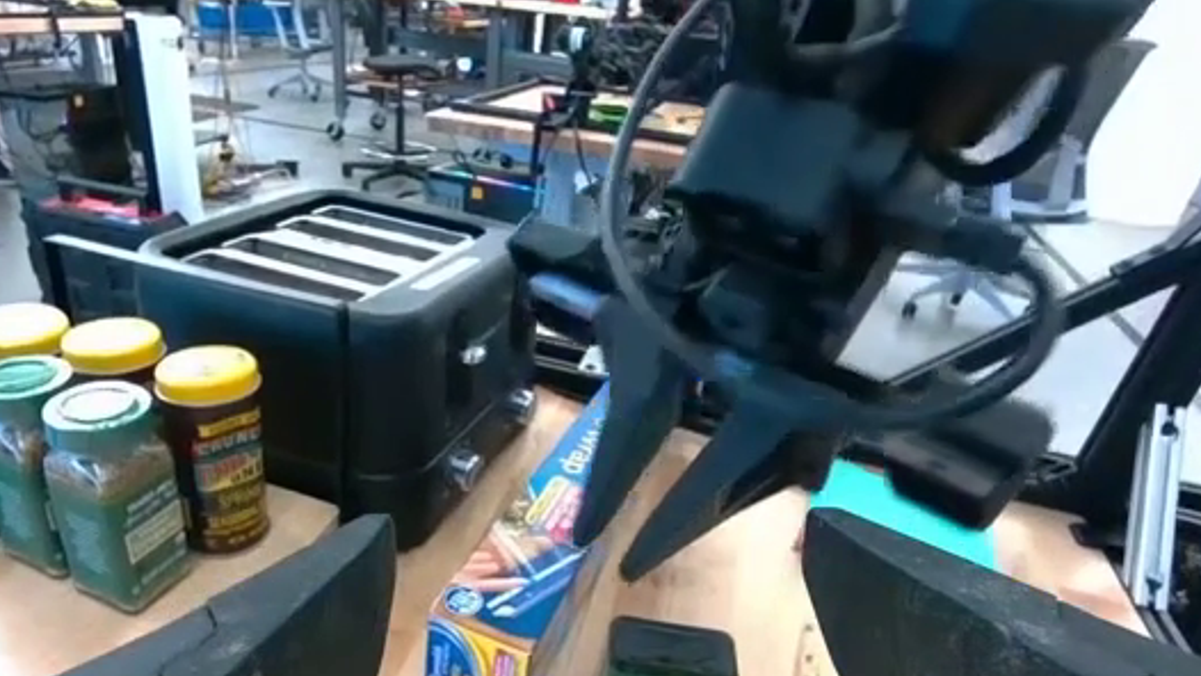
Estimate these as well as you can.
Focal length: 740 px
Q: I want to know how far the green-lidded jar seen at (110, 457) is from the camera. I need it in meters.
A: 0.333
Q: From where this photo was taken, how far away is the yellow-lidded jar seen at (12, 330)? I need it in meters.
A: 0.391
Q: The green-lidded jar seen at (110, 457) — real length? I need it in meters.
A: 0.115
